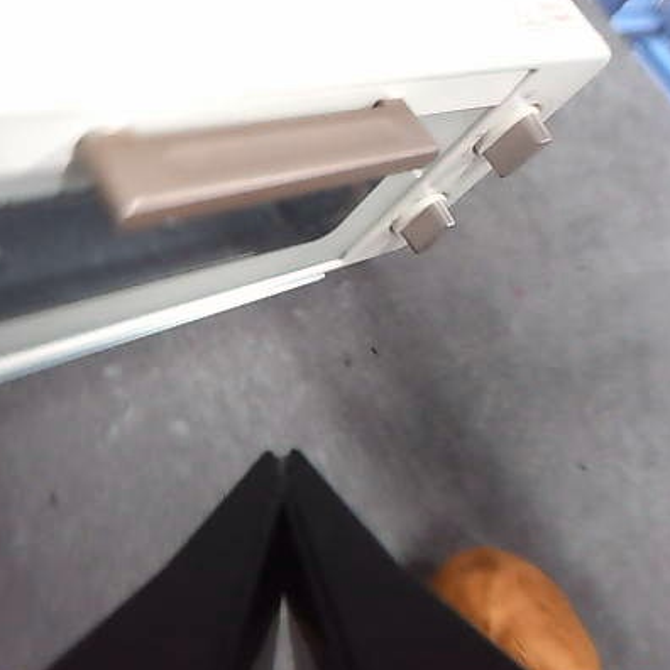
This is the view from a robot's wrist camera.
Q: Which way is the oven located at (120,17), left or right of the gripper jaws?
A: Left
Q: How much reach is still needed along the approach axis to get level with the oven located at (120,17)?
A: Approx. 126 mm
